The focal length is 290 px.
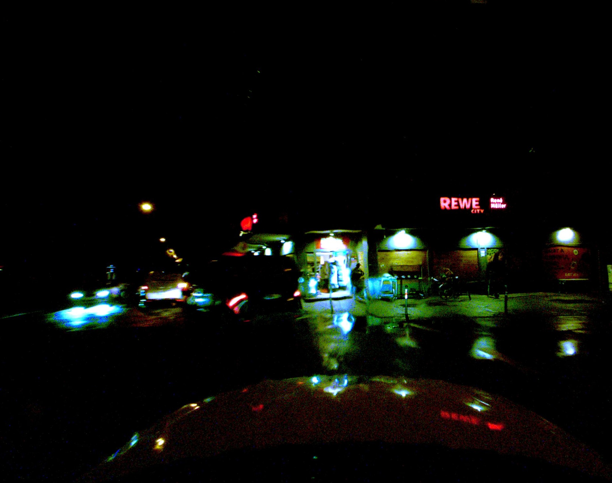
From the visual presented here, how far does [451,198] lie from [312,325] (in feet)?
30.1

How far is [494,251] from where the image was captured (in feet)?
46.5

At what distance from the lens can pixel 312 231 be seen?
15.6m

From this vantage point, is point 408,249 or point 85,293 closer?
point 408,249

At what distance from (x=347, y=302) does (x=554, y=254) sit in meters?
11.6

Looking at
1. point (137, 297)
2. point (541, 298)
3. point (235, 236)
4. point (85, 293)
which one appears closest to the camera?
point (541, 298)

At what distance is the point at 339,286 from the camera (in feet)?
60.5

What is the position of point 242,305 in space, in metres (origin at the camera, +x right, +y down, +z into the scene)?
(-1.42, 1.44, 6.80)

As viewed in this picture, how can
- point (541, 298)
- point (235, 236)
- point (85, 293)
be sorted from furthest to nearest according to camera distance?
1. point (235, 236)
2. point (85, 293)
3. point (541, 298)

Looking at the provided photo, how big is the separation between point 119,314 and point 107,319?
4.19 ft

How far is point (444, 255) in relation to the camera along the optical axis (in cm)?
1433

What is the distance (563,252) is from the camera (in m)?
13.9

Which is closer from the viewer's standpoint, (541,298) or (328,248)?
(541,298)

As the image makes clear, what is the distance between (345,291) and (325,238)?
11.3 ft

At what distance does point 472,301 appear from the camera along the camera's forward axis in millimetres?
11190

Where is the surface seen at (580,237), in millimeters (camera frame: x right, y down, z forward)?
(14607, -255, 13944)

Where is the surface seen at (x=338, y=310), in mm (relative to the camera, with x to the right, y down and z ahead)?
(1244, 2598, 11009)

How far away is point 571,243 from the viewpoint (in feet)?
45.7

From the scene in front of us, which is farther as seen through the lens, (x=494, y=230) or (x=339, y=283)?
(x=339, y=283)

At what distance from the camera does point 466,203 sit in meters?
12.6

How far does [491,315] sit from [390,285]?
6212 mm

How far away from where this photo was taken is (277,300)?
284 inches

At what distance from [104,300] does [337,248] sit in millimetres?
15535
